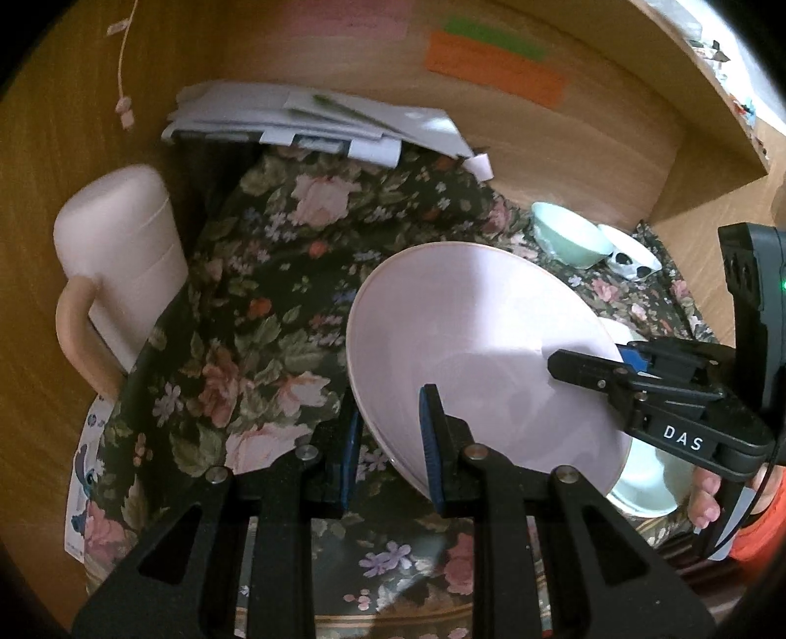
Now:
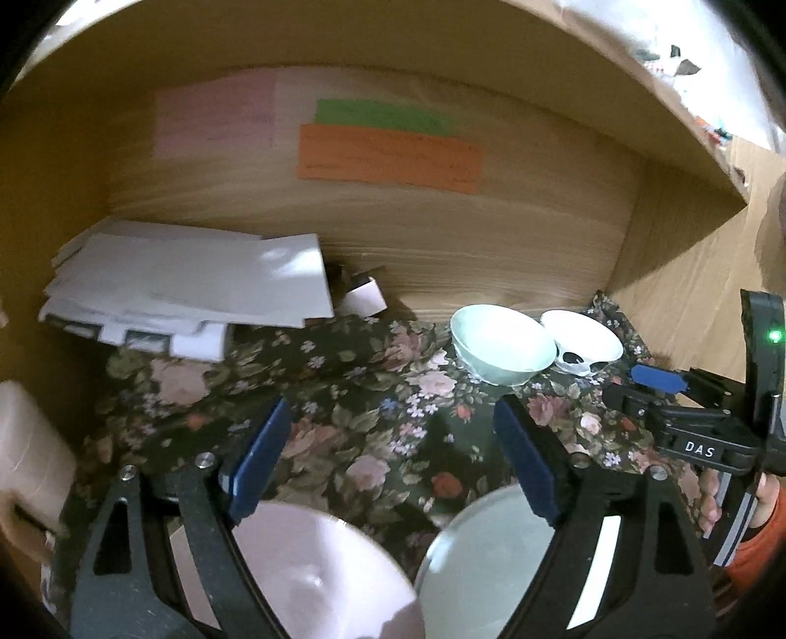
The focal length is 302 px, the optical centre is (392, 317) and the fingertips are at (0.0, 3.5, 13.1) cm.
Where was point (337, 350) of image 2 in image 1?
[460, 197]
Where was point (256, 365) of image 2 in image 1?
[398, 194]
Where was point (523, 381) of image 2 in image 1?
[586, 266]
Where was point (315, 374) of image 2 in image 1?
[436, 217]
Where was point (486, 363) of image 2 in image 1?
[564, 239]
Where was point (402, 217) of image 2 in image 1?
[501, 116]
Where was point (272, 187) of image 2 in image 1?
[401, 71]
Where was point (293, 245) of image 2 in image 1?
[426, 112]
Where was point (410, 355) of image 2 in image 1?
[503, 224]
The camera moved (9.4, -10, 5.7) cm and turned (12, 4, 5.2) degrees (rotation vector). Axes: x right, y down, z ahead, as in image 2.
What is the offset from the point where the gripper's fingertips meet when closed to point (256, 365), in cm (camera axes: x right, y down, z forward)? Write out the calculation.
Match in image 1: (398, 194)
Lens distortion: too large to triangulate
Estimated depth ≈ 23.9 cm
Right of the camera ≈ -11.8 cm
Down from the camera ≈ 4.2 cm
Offset = (right, down, depth) - fingertips = (-11.8, 4.2, 23.9) - (0.0, 3.5, 13.1) = (-11.8, 0.7, 10.8) cm
Would the fingertips close on that exact spot? no
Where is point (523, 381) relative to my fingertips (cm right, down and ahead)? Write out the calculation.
Match in image 1: (586, 266)
Lens distortion: too large to triangulate
Estimated depth ≈ 34.0 cm
Right of the camera ≈ 16.0 cm
Down from the camera ≈ 7.9 cm
Offset = (right, down, depth) - fingertips = (16.0, 7.9, 34.0) - (0.0, 3.5, 13.1) = (16.0, 4.4, 20.9) cm
Would the fingertips close on that exact spot? no
